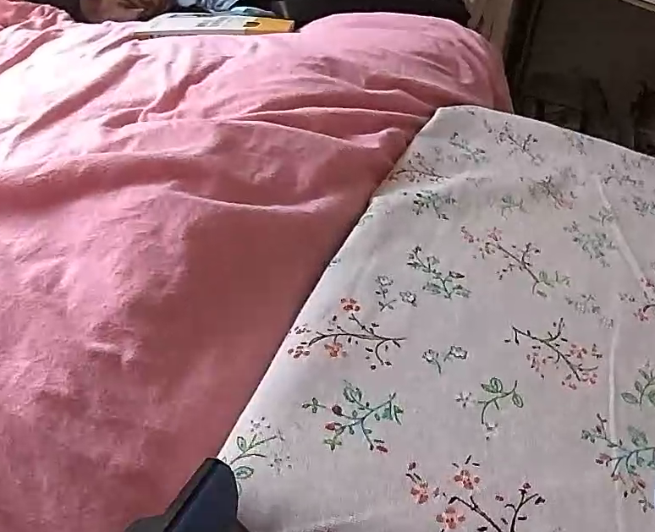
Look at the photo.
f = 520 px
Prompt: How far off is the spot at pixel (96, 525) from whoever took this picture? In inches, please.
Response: 7.2 inches

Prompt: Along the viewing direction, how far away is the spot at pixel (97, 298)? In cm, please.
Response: 25.4 centimeters

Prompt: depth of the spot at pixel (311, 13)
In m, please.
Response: 0.774 meters

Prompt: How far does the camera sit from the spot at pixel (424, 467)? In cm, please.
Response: 20.2 centimeters

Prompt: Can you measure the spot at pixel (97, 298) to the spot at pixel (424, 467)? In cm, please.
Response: 18.1 centimeters

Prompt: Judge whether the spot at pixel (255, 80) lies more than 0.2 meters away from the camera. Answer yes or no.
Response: Yes

